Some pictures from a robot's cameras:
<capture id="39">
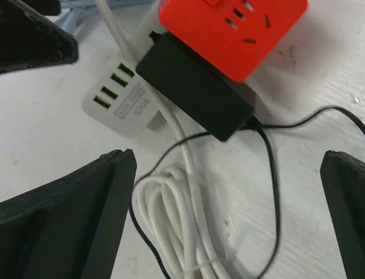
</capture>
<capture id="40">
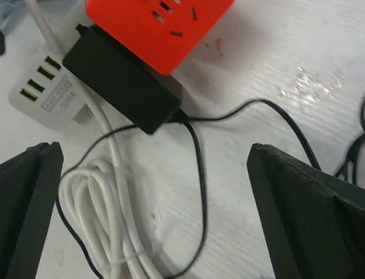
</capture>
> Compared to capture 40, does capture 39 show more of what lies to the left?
Yes
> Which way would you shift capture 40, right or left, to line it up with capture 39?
Right
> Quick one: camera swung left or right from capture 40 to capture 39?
Left
